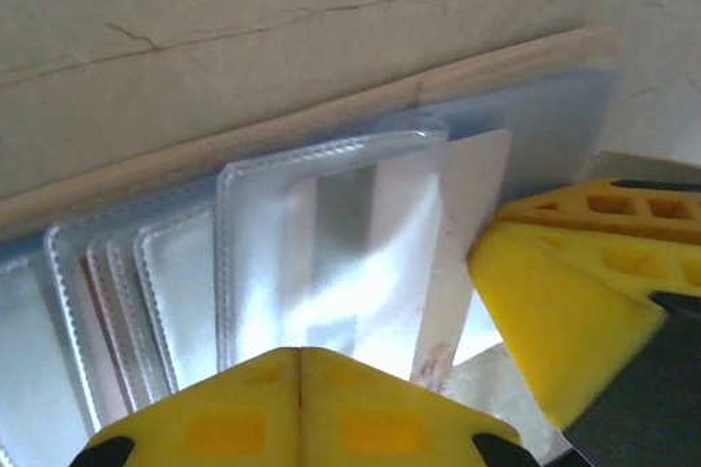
If this photo were printed on clear film and viewed from the back, would the top sleeve seen at column 331, row 252 be on the left or right of the white card seen at column 473, row 200?
A: right B: left
A
Turn the picture a quarter turn clockwise: would the top sleeve seen at column 331, row 252 be above or below the white card seen at column 473, row 200?
A: above B: below
A
